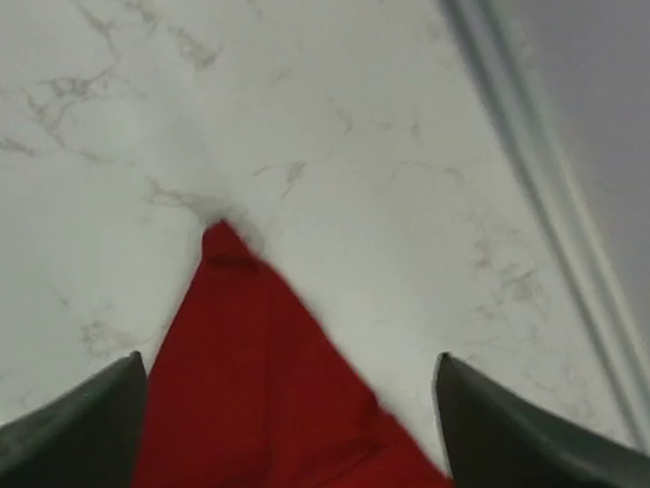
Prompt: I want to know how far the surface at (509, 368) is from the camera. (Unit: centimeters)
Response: It's roughly 34.7cm from the lens.

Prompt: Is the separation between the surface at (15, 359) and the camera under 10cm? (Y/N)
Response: N

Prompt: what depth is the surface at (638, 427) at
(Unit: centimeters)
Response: Around 37.8cm.

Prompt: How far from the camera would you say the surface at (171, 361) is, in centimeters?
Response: It's roughly 29.4cm from the lens.

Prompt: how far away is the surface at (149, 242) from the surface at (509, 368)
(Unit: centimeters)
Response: Around 21.8cm, point to point.

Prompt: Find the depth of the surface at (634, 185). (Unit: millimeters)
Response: Roughly 351mm.

